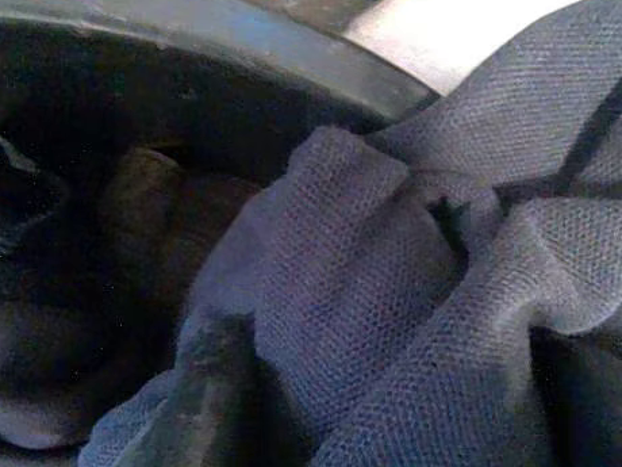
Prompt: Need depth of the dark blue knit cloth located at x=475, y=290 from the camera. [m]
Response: 0.072

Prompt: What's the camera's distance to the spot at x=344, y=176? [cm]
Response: 8.4

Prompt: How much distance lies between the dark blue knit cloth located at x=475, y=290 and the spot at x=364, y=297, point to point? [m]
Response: 0.015

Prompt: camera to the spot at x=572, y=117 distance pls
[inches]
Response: 3.5

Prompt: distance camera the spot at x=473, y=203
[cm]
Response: 8.9

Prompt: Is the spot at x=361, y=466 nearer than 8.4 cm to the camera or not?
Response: Yes.

